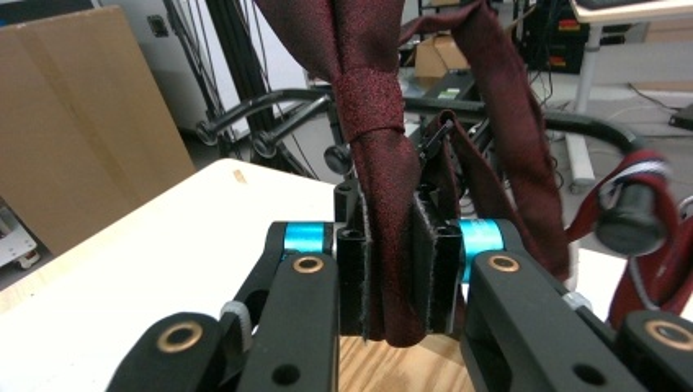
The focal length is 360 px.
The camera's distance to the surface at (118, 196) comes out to 1.70 meters.
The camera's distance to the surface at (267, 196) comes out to 0.48 meters.
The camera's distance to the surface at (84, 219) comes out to 1.61 meters.
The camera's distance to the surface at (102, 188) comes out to 1.64 meters.
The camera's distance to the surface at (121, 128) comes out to 1.63 meters.
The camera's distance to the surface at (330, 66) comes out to 0.09 meters.
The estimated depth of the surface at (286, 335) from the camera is 0.05 meters.
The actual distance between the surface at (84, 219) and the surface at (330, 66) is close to 1.94 meters.
